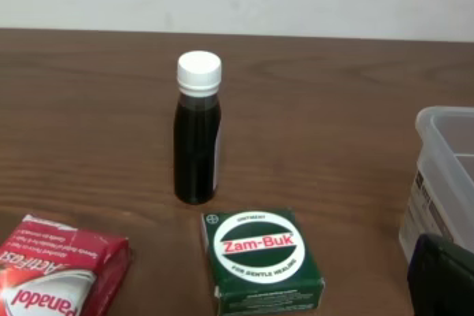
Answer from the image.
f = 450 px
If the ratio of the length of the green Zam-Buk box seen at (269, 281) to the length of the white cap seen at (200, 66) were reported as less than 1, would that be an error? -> Yes.
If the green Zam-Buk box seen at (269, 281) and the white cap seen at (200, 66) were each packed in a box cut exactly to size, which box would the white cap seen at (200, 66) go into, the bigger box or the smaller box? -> The smaller box.
